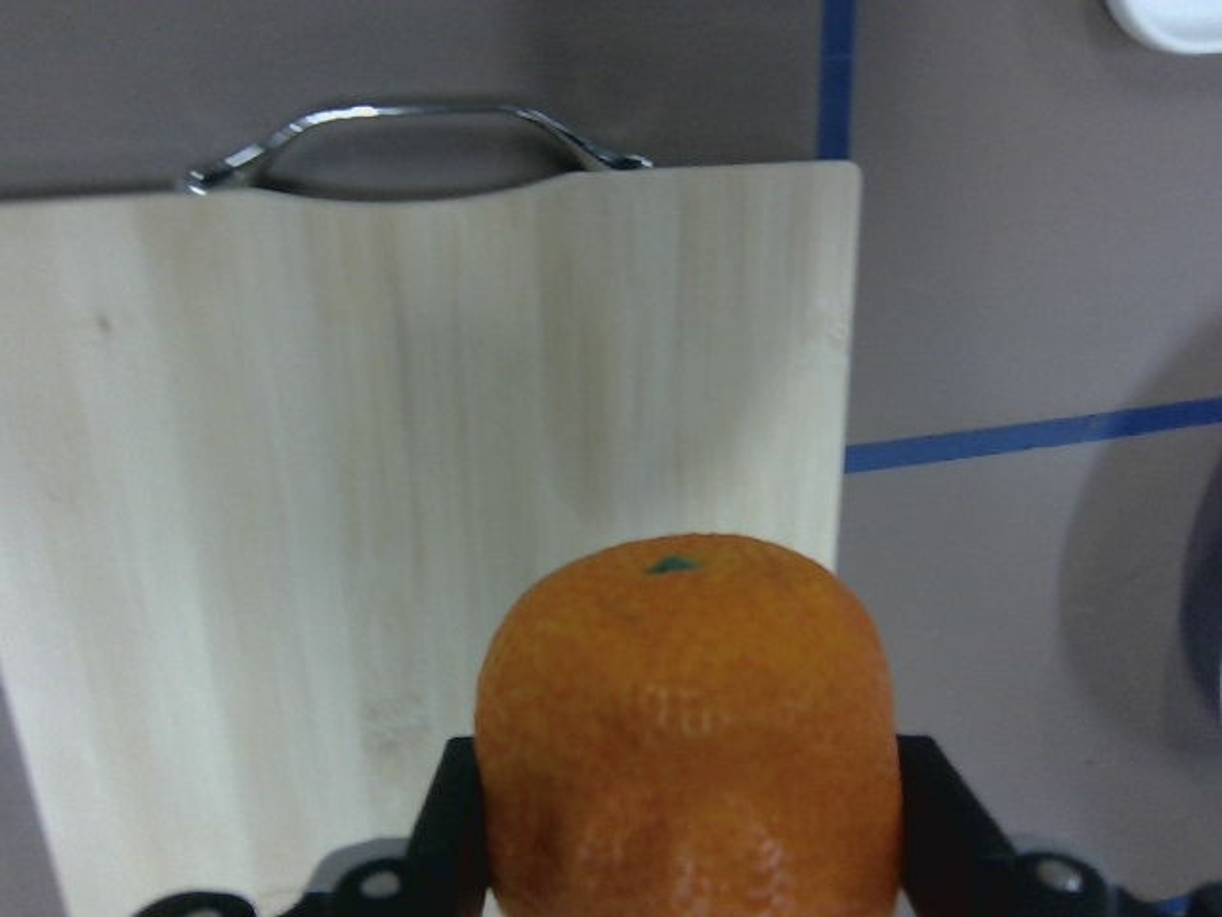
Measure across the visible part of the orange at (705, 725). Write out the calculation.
Real span ~ 6.8 cm
Opposite edges: (476, 725), (892, 725)
Span in pixels = 892 - 476 = 416 px
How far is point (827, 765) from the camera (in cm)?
13.2
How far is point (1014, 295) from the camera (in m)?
0.290
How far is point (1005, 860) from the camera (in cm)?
11.2
